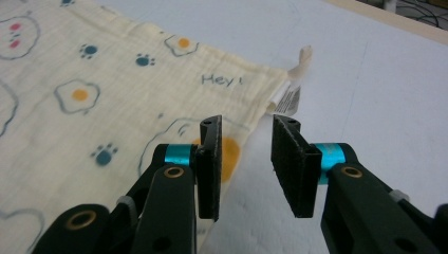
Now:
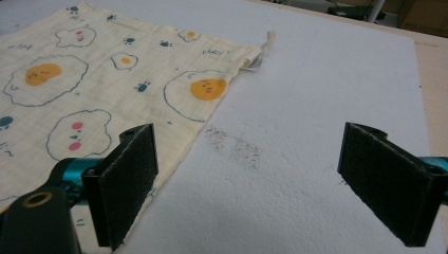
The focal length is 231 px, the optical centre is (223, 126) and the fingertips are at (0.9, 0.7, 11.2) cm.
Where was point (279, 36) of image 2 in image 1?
[315, 55]
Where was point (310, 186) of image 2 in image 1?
out of view
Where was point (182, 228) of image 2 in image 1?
out of view
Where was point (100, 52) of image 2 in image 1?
[41, 73]
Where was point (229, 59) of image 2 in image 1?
[243, 97]
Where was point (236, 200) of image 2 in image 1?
out of view
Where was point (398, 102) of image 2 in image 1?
out of view
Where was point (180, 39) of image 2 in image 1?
[167, 51]
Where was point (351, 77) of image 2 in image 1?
[420, 143]
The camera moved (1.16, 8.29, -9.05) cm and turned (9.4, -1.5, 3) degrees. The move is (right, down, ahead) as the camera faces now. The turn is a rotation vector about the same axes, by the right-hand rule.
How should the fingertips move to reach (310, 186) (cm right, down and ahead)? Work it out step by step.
Same point in image 1: out of view, so can't triangulate
Estimated depth ≈ 16.0 cm
Right of the camera = (x − centre x) × depth / focal length = (310 − 223) × 16.0 / 231 = 6.0 cm
Down from the camera = (y − centre y) × depth / focal length = (186 − 126) × 16.0 / 231 = 4.2 cm
From the fingertips = (right, down, depth) − fingertips = (6.0, 4.2, 16.0) − (0.9, 0.7, 11.2) = (5.1, 3.5, 4.8) cm
Between the fingers? no
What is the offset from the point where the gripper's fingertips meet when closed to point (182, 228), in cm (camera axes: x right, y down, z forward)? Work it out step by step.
Same point in image 1: out of view, so can't triangulate
Estimated depth ≈ 13.9 cm
Right of the camera = (x − centre x) × depth / focal length = (182 − 223) × 13.9 / 231 = -2.5 cm
Down from the camera = (y − centre y) × depth / focal length = (228 − 126) × 13.9 / 231 = 6.1 cm
From the fingertips = (right, down, depth) − fingertips = (-2.5, 6.1, 13.9) − (0.9, 0.7, 11.2) = (-3.4, 5.4, 2.7) cm
Between the fingers? no
